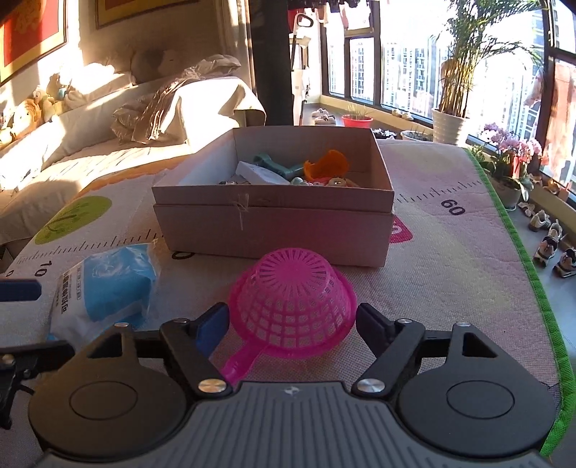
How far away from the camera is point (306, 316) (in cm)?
12.0

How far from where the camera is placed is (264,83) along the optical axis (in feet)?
4.009

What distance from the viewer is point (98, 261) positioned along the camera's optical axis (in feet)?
0.548

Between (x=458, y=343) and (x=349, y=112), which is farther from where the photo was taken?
(x=349, y=112)

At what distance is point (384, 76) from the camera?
250.4 cm

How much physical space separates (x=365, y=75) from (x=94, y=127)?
2.972 m

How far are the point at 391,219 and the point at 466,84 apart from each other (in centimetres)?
193.0

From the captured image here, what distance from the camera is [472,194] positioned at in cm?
28.8

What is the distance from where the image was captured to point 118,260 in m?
0.172

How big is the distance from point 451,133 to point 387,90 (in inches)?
56.76

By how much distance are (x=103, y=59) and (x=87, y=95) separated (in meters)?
0.275

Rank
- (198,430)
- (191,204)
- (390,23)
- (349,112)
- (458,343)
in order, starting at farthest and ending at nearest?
(349,112), (390,23), (191,204), (458,343), (198,430)

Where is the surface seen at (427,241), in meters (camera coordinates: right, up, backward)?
(0.130, 0.003, -0.235)

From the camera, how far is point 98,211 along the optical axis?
1.092 feet

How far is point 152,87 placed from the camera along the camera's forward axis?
1.151 m

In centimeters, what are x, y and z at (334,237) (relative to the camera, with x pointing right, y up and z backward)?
(3.2, 0.5, -20.0)

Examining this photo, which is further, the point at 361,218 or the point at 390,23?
the point at 390,23

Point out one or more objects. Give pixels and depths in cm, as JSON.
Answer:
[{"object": "box", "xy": [274, 223], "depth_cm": 20.2}, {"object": "upturned pink strainer", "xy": [293, 299], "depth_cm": 12.0}, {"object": "mat-covered table", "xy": [450, 252], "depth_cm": 22.0}]
